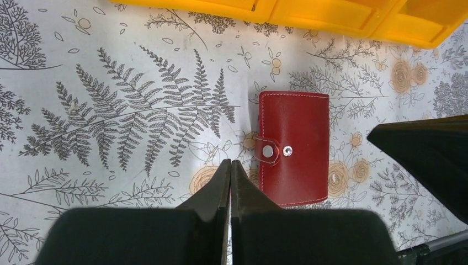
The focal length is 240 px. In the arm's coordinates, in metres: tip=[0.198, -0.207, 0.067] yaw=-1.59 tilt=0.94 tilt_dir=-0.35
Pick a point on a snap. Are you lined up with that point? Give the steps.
Snap: at (268, 150)
Going straight down, the gripper lands at: (203, 156)
Offset right in the picture ≈ 0.051 m
Offset up in the picture ≈ 0.006 m
Picture right, in the arm's axes = (cos(yaw), sin(yaw)) = (cos(-1.59), sin(-1.59)) = (-0.019, -1.000)
Picture up, in the arm's axes = (-sin(yaw), cos(yaw)) = (1.000, -0.019)
Move = offset right * picture right + offset up * picture up = 0.051 * (-0.019, -1.000) + 0.006 * (1.000, -0.019) = (0.005, -0.051) m
Target = tip + move = (0.198, -0.207) + (0.005, -0.051) = (0.203, -0.258) m
Distance to move = sqrt(0.005^2 + (-0.051)^2) = 0.051 m
Lined up (within 0.02 m)? 0.051 >= 0.02, so no
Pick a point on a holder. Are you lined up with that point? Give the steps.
Holder: at (294, 146)
Going straight down, the gripper lands at: (203, 156)
Offset right in the picture ≈ 0.077 m
Offset up in the picture ≈ 0.008 m
Picture right, in the arm's axes = (cos(yaw), sin(yaw)) = (cos(-1.59), sin(-1.59)) = (-0.019, -1.000)
Picture up, in the arm's axes = (-sin(yaw), cos(yaw)) = (1.000, -0.019)
Move = offset right * picture right + offset up * picture up = 0.077 * (-0.019, -1.000) + 0.008 * (1.000, -0.019) = (0.007, -0.077) m
Target = tip + move = (0.198, -0.207) + (0.007, -0.077) = (0.205, -0.284) m
Distance to move = sqrt(0.007^2 + (-0.077)^2) = 0.077 m
Lined up (within 0.02 m)? 0.077 >= 0.02, so no
